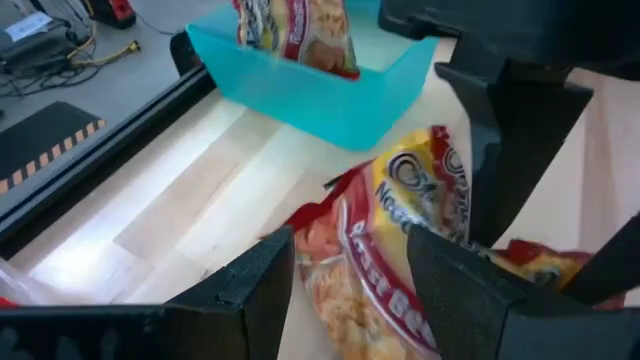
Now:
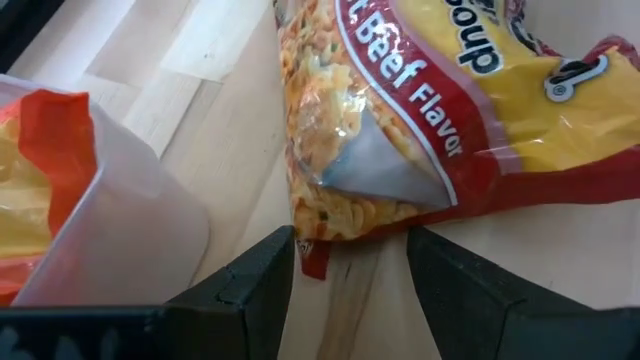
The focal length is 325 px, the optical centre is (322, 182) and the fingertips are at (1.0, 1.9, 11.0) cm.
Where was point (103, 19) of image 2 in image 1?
[142, 194]
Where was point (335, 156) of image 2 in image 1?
out of view
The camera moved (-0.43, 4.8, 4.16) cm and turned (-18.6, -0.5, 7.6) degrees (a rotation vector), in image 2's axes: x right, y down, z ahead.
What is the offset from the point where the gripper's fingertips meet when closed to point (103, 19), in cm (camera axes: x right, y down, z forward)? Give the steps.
Same point in image 1: (142, 194)
Lens distortion: small
Without the rotation = (142, 194) rotated by (18.6, 0.5, -7.6) degrees = (137, 111)
Parallax in y = 111 - 19 = 92 px
Pixels from centre = 111 - 182 = -71 px
Depth = (focal length × move down - pixels from centre × move ahead) / parallax = (325 × 4.8 - (-71) × 4.16) / 92 = (1560 - (-295.36)) / 92 = 1855.36 / 92 = 20.2 cm
Right of the camera ≈ -13.8 cm
Down from the camera ≈ -10.3 cm
From the fingertips = (right, down, depth) - fingertips = (-13.8, -10.3, 20.2) - (1.0, 1.9, 11.0) = (-14.8, -12.2, 9.2) cm
Is that point where the fingertips would close? no
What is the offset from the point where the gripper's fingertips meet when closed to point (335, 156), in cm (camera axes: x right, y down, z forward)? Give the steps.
Same point in image 1: out of view, so can't triangulate
Estimated depth ≈ 9.3 cm
Right of the camera = (x - centre x) × depth / focal length = (335 - 322) × 9.3 / 325 = 0.4 cm
Down from the camera = (y - centre y) × depth / focal length = (156 - 182) × 9.3 / 325 = -0.7 cm
From the fingertips = (right, down, depth) - fingertips = (0.4, -0.7, 9.3) - (1.0, 1.9, 11.0) = (-0.6, -2.6, -1.7) cm
Is that point where the fingertips would close? no
